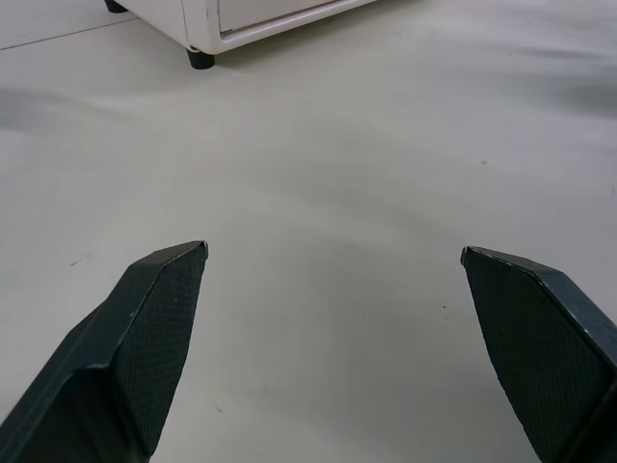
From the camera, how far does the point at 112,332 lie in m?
0.059

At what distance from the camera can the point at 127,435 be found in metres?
0.062

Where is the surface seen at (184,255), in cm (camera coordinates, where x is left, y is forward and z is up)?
(2.8, 8.5, -0.5)

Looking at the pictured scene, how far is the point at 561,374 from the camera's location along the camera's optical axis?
6.4 centimetres

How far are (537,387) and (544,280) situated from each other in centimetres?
2.0

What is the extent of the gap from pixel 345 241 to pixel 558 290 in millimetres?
107

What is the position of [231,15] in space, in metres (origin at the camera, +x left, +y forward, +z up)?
(0.052, 0.256, 0.147)

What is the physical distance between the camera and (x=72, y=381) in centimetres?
5.4

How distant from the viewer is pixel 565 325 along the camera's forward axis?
63 mm

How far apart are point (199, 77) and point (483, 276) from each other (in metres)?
0.260

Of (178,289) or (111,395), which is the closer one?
(111,395)

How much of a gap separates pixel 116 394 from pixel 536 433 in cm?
7.3

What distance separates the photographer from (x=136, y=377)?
0.062 meters

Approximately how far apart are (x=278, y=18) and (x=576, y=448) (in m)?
0.308

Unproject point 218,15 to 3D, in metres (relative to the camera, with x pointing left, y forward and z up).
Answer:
(0.060, 0.250, 0.144)

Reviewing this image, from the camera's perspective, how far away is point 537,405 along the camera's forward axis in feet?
0.227

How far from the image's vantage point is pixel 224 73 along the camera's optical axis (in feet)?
0.940

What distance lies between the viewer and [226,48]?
27.0 centimetres

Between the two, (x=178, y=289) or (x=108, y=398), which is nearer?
(x=108, y=398)
